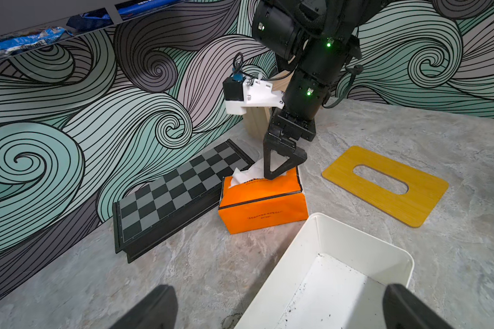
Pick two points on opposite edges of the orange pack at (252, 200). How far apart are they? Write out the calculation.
Physical size ~ 15.1 cm
Edge pixels: (218, 207), (301, 191)
Apparent size = sqrt((301 - 218)**2 + (207 - 191)**2) = 85 px
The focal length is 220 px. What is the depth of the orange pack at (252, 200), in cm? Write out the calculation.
Distance from the camera = focal length * physical size / apparent size = 220 * 15.1 / 85 = 39.1 cm
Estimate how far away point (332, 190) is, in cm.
44.8
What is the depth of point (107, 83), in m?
0.493
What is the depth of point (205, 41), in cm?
62.6
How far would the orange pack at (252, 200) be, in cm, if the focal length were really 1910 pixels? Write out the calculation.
Distance from the camera = focal length * physical size / apparent size = 1910 * 15.1 / 85 = 339.3 cm
